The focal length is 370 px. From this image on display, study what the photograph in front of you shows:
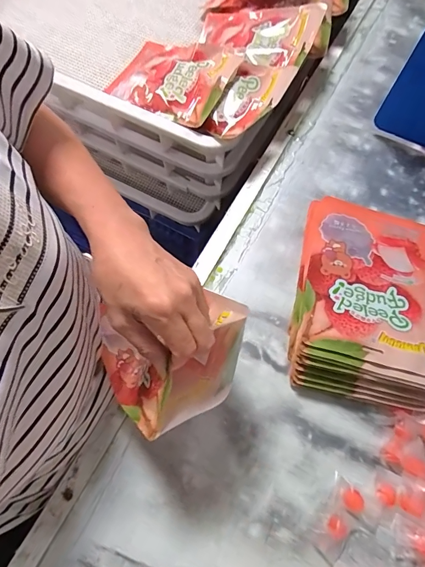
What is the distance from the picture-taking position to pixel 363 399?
1.413 ft

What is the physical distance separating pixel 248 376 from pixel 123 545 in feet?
0.71

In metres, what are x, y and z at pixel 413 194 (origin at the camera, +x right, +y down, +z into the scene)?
(0.306, -0.136, 0.560)

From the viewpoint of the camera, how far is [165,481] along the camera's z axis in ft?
1.32

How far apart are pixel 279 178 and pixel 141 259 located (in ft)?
1.13

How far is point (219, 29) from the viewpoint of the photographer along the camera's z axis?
2.125 ft

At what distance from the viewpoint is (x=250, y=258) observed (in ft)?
1.65

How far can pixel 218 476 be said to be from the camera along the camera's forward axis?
0.41 m

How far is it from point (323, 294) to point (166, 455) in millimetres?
261

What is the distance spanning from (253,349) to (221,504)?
0.17 m

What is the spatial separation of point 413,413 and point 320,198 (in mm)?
308

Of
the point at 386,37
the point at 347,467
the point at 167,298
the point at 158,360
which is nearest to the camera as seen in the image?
the point at 167,298

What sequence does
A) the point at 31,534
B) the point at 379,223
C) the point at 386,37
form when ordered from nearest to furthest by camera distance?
the point at 31,534
the point at 379,223
the point at 386,37

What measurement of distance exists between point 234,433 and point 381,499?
169 millimetres

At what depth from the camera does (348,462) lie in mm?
415

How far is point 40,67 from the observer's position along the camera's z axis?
31.1cm

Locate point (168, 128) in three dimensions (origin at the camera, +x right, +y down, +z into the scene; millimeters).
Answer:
(-66, -232, 548)

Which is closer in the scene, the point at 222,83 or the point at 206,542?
the point at 206,542

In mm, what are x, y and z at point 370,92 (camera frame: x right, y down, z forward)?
(276, -332, 638)

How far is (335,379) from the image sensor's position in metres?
0.41

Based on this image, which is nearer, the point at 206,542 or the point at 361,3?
the point at 206,542

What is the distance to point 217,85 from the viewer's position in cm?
55.5
